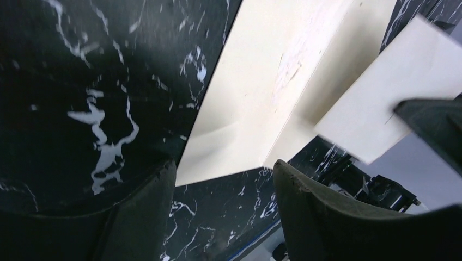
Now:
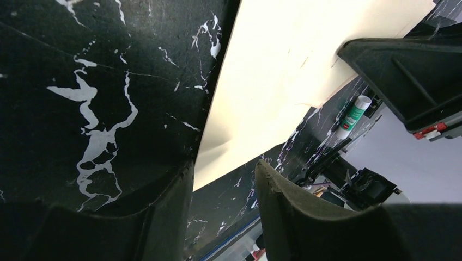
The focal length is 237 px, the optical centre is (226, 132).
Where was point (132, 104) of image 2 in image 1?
[133, 123]
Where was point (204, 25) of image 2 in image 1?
[189, 57]
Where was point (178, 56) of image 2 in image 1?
[169, 82]
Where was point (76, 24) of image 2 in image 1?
[87, 66]
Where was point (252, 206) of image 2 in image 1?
[261, 216]
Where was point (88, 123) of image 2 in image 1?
[99, 140]
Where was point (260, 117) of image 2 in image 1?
[254, 129]
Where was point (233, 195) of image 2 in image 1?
[239, 204]
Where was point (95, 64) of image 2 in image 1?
[102, 94]
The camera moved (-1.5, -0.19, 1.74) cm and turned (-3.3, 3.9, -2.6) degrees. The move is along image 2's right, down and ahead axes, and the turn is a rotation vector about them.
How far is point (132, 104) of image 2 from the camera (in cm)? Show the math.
Match in image 1: (133, 123)
Lens distortion: small
With the camera's turn undone = (133, 123) rotated by (3.3, -3.9, 2.6) degrees = (114, 104)
Parallax in x = 114 - 132 = -18 px
Pixels from centre = 114 - 226 = -112 px
Depth = (focal length * move right - pixels from centre * move ahead) / parallax = (237 * (-1.5) - (-112) * 1.74) / (-18) = (-355.5 - (-194.88)) / (-18) = -160.62 / (-18) = 8.9 cm
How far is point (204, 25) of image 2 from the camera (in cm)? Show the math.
Match in image 1: (189, 57)
Lens distortion: small
With the camera's turn undone = (189, 57) rotated by (3.3, -3.9, 2.6) degrees = (175, 39)
Parallax in x = 175 - 204 = -29 px
Pixels from centre = 175 - 226 = -51 px
Depth = (focal length * move right - pixels from centre * move ahead) / parallax = (237 * (-1.5) - (-51) * 1.74) / (-29) = (-355.5 - (-88.74)) / (-29) = -266.76 / (-29) = 9.2 cm
